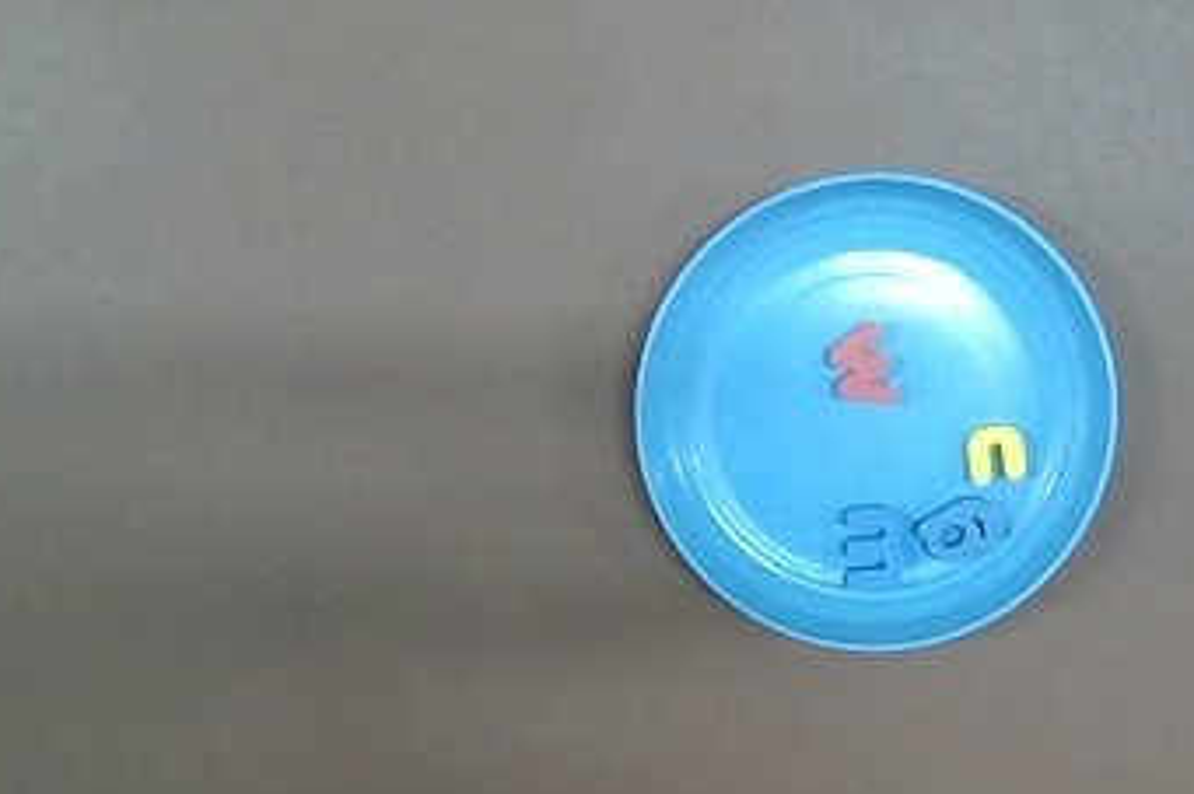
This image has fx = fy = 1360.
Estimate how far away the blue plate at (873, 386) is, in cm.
55.8
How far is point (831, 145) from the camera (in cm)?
55.6
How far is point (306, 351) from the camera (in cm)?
58.3
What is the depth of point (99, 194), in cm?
57.1
